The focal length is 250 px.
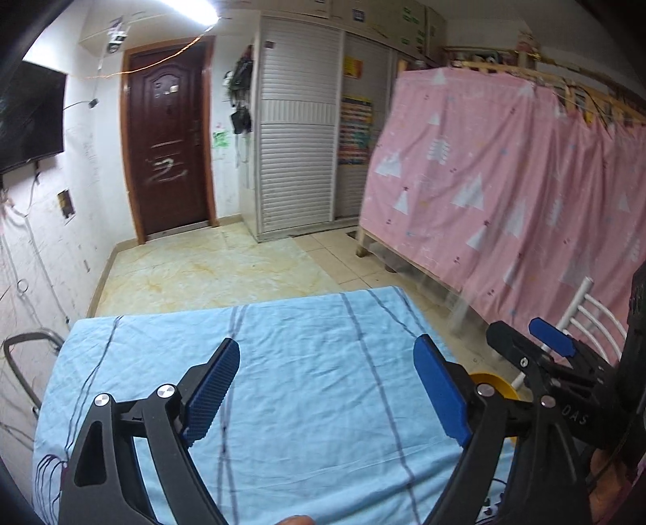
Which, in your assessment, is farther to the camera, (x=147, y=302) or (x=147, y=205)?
(x=147, y=205)

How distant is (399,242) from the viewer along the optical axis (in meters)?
1.583

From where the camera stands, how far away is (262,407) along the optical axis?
222 mm

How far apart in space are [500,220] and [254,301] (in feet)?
4.847

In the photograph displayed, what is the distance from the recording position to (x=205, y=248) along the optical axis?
199.6 centimetres

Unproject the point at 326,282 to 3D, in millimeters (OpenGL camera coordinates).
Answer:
(14, -46, -1704)

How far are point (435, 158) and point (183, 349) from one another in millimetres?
1532

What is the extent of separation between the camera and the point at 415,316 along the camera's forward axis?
0.350m

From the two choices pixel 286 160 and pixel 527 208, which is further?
pixel 286 160

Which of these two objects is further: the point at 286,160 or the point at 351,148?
the point at 351,148

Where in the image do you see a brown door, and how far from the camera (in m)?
(166, 141), 1.764 m

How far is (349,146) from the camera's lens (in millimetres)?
2092

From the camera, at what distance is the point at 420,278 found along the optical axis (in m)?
1.505

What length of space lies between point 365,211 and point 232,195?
1412mm

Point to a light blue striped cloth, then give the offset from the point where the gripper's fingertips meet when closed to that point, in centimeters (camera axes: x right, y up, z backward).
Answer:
(303, 364), offset (-2.4, -6.8, -14.4)

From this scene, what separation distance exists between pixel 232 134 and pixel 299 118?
0.745 meters

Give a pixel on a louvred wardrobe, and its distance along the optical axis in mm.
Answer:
[298, 133], 1769 mm

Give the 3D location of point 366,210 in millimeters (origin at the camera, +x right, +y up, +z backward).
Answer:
(314, 479, -1776)

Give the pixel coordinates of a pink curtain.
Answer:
(504, 181)

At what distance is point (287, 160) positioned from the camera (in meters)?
1.853

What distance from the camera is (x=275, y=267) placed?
1817 millimetres
